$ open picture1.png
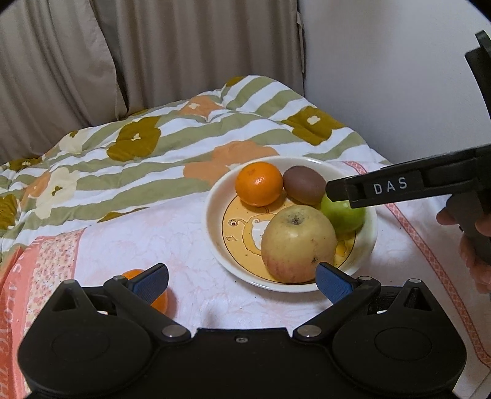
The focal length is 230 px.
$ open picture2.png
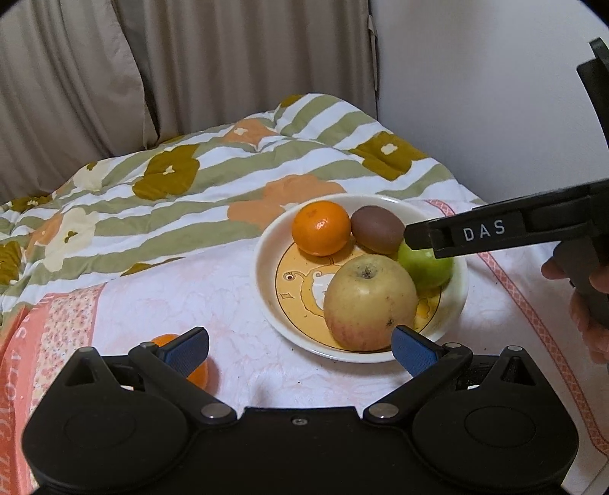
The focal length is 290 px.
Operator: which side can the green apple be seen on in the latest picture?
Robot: Right
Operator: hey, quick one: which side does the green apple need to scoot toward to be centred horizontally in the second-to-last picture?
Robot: Left
